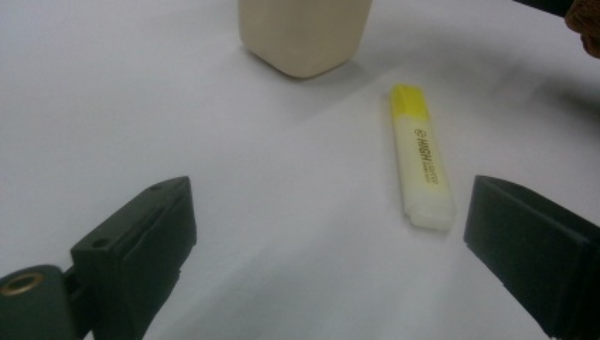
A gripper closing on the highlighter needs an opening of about 2.4 centimetres.
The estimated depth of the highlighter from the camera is 16.9 centimetres.
